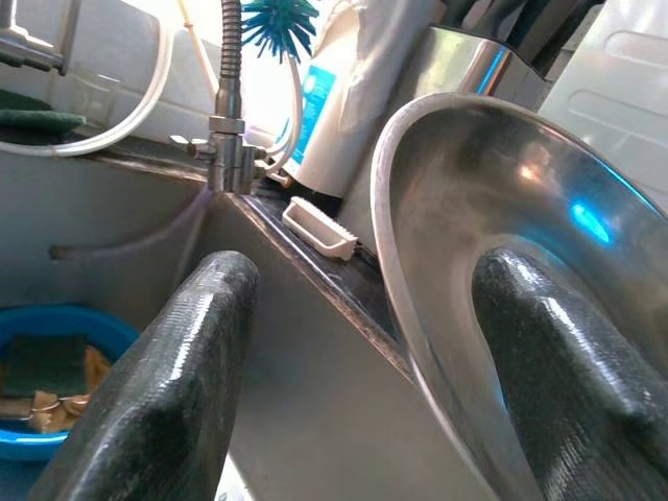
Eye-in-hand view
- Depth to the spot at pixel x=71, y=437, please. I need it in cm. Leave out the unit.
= 5.7
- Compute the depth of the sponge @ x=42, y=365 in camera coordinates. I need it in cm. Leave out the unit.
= 38.2
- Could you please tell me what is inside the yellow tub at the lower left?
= The tub at the lower left is blue, not yellow, and it holds a dark green pad and some brownish items.
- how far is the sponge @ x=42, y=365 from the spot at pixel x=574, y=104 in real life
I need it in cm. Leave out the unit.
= 65.0
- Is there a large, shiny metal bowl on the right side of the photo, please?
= Yes, there is.
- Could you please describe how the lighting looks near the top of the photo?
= The light near the top is very bright, with some areas washed out to white.
